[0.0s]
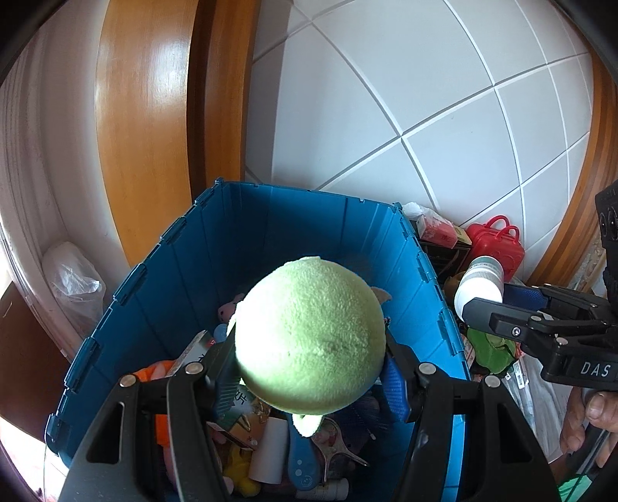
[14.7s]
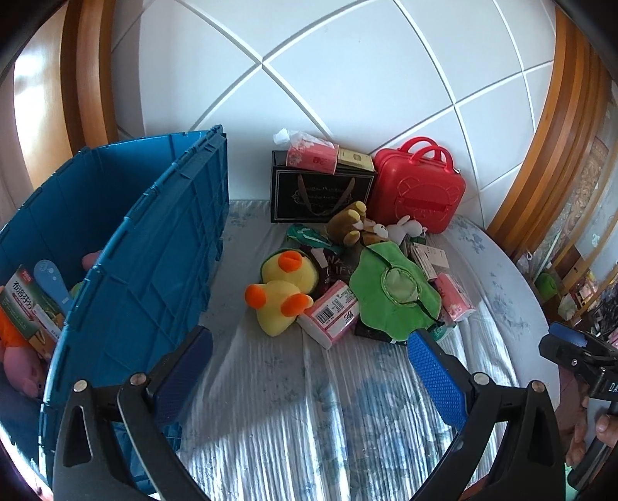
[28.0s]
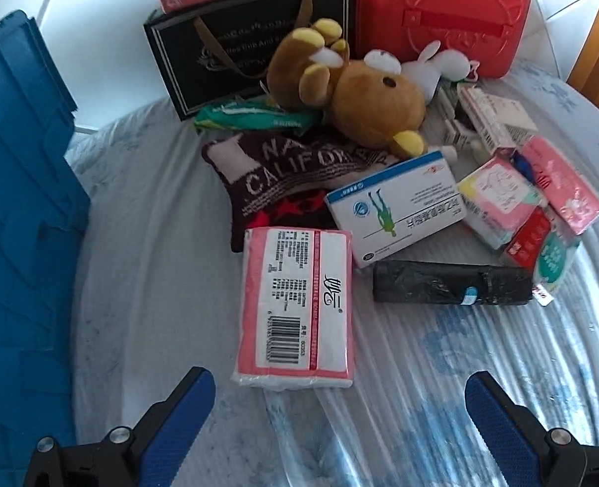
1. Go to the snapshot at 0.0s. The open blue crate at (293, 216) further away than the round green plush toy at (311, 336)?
Yes.
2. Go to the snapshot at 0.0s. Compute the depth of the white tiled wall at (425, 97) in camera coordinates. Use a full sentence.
The white tiled wall at (425, 97) lies at roughly 497 mm from the camera.
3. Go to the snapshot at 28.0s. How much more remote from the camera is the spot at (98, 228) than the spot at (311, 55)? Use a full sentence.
Relative to the camera, the spot at (98, 228) is deeper than the spot at (311, 55) by 74 mm.
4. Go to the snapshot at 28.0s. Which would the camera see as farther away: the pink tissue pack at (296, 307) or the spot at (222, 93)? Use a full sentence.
Of the pink tissue pack at (296, 307) and the spot at (222, 93), the one with the larger depth is the spot at (222, 93).
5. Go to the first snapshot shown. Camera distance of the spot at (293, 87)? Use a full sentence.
The spot at (293, 87) sits 467 mm from the camera.
